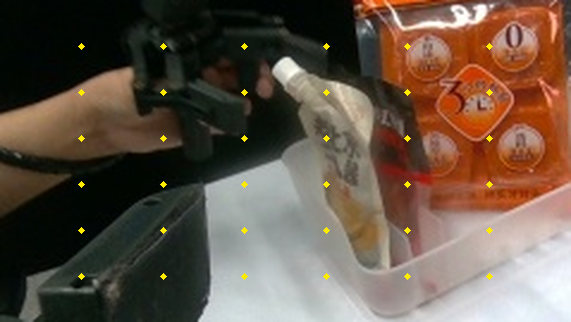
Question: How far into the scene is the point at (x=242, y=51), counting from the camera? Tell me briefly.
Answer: Around 38.4 centimetres.

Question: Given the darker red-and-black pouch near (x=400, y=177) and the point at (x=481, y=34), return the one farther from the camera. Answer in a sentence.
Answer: That would be the point at (x=481, y=34).

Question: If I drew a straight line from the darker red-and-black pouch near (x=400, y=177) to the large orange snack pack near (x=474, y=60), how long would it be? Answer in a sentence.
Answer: I'd say 13.8 centimetres.

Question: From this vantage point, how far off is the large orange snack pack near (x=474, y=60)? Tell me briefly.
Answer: 40.6 centimetres, roughly.

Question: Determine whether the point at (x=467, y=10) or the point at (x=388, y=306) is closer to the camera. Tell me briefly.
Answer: Should be the point at (x=388, y=306).

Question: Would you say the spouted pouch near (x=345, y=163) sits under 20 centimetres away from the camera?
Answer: No.

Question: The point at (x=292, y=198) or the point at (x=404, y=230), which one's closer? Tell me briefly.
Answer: Looks like the point at (x=404, y=230).

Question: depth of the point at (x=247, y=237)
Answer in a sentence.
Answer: It's roughly 49.6 centimetres from the lens.

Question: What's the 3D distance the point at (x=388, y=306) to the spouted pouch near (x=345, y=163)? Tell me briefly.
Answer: Best guess: 10.4 centimetres.

